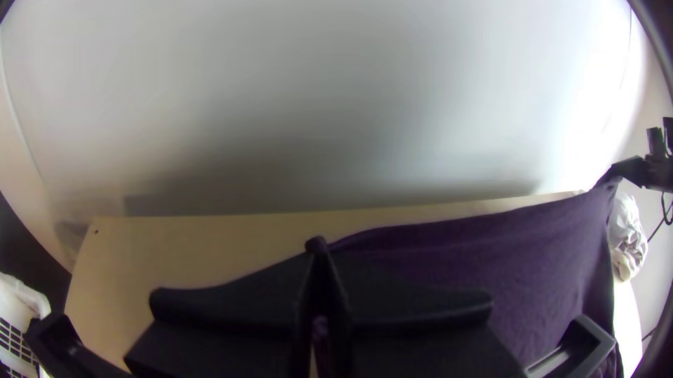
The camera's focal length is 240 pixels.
- Along the viewing direction, how far away is pixel x=426, y=199, in millimeters? Digits only.
= 475
- I want to know how far pixel x=359, y=118 is from the camera. I need it in millimeters. Digits only.
= 329
- How far off is pixel x=386, y=67 from whoever took this picture, in millimeters? Digits only.
= 278
- pixel x=307, y=173 vs pixel x=447, y=356, which is further away
= pixel x=307, y=173
- What is the direct line distance between pixel x=359, y=118 and pixel x=386, y=67, in millimeters? Digits only.
= 84
- Find the depth of pixel x=132, y=188. I need it in millimeters. Digits only.
= 351
- From where this photo was taken, how far away is pixel x=179, y=369, in millimeters? Digits only.
= 28
